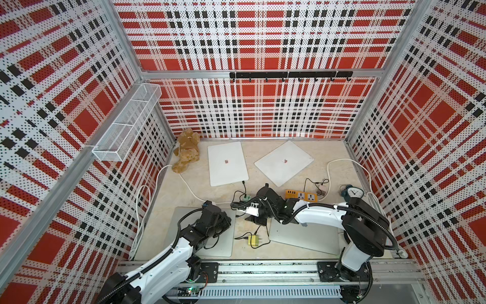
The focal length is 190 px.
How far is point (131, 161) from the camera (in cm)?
86.5
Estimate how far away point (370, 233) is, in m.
0.453
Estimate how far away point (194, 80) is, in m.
0.953
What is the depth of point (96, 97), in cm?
66.7
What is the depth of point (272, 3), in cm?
71.5
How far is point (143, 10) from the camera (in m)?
0.726
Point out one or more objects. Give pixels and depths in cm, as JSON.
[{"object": "black charger cable yellow adapter", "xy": [253, 240], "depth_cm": 80.9}, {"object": "brown teddy bear", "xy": [187, 151], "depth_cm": 97.1}, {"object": "black hook rail", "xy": [299, 75], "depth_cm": 90.6}]
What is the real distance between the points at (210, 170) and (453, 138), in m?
1.030
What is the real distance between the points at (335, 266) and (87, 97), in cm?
111.5
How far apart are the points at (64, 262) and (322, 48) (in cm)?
122.9
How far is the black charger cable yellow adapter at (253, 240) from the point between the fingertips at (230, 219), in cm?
14.2
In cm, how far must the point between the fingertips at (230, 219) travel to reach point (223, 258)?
16.2
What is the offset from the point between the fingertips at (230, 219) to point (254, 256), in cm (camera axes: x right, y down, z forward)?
11.0, 13.5, -6.9
